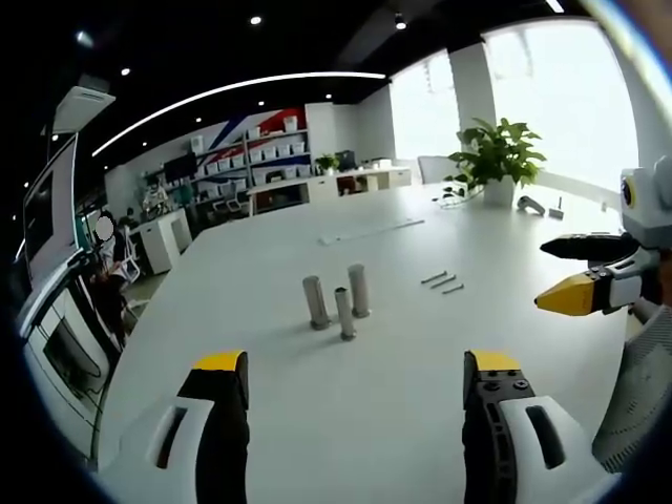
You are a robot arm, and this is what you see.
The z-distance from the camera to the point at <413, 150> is 375.7 centimetres.
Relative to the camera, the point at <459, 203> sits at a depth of 77.9 centimetres.
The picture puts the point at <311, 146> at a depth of 487.2 centimetres.
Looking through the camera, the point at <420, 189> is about 113.3 centimetres away.
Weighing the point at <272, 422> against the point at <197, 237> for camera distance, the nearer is the point at <272, 422>.
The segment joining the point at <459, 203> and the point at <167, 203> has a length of 472.3 centimetres.
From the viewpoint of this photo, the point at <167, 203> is 316.5 centimetres away.
